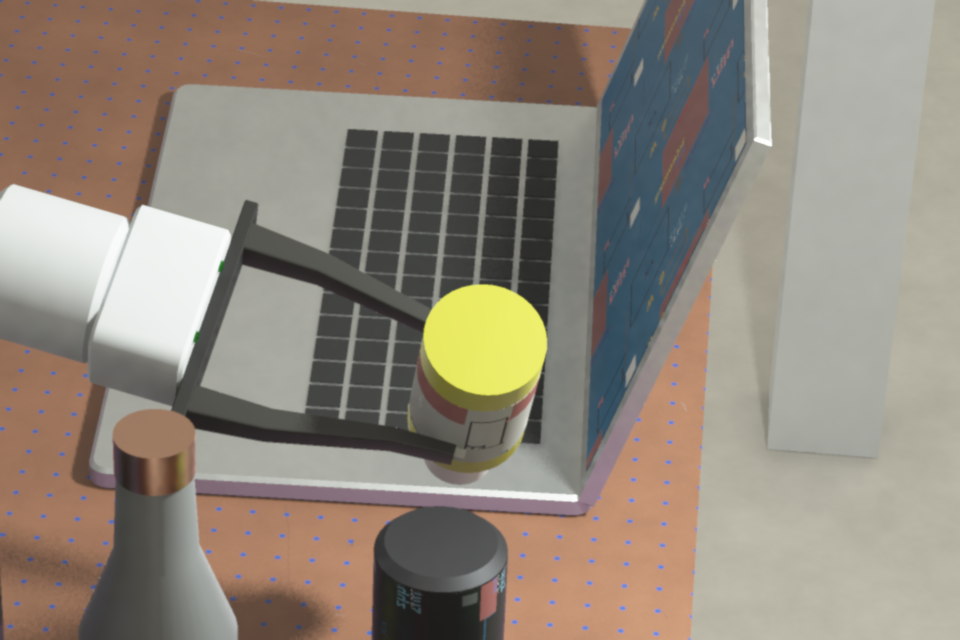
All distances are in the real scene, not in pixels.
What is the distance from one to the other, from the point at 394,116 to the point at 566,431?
286mm

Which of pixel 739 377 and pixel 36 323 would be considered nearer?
pixel 36 323

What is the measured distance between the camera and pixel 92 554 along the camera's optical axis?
1.61 m

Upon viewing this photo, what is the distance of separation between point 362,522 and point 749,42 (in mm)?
280

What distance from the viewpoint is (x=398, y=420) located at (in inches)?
66.16

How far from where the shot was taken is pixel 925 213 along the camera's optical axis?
3.33 m

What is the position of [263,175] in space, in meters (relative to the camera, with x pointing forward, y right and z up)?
(1.850, -0.111, 0.074)

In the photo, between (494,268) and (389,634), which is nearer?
(389,634)

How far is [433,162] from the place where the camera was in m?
1.86

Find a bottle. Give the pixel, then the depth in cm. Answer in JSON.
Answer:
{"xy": [477, 378], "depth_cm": 141.4}

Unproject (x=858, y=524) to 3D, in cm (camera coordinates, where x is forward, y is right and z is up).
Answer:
(294.9, 31.1, -16.8)

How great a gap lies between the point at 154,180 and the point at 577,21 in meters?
1.79

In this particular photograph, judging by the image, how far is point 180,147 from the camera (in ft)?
6.13

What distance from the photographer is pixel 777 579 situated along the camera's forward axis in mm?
2887

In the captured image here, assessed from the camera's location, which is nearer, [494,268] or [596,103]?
[494,268]

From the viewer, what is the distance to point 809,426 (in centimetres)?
300.5

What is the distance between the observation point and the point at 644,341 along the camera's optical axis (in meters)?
1.61

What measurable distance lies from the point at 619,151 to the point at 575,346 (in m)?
0.12
